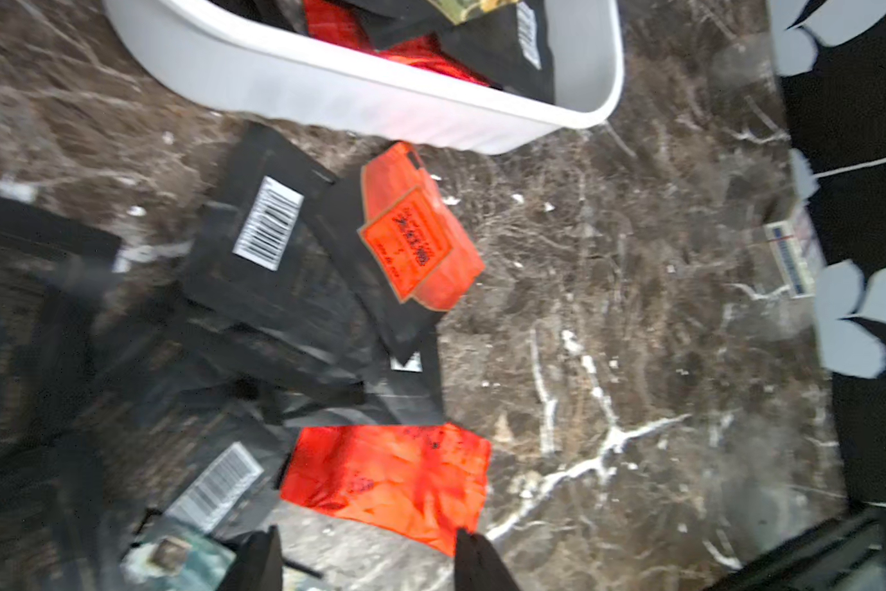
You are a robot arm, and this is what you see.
> I need the width of the barcode. I need it in mm. A rough figure will do.
17 millimetres
> Roughly how long would you say the barcode is?
a: 33 millimetres
b: 66 millimetres
a
> Say the depth of the barcode.
a: 19 millimetres
b: 169 millimetres
c: 81 millimetres
d: 39 millimetres
b
